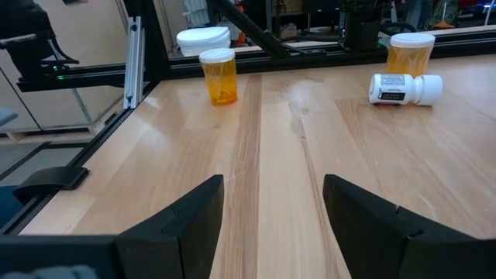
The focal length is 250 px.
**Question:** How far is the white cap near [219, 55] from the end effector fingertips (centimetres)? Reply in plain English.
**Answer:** The white cap near [219, 55] is 24.5 centimeters away.

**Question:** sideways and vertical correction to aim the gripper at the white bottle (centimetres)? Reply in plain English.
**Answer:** Move 15.3 centimeters right and 1.2 centimeters up to align with the white bottle.

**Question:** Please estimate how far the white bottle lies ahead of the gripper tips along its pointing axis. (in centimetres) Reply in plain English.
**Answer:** Around 18.4 centimeters forward.

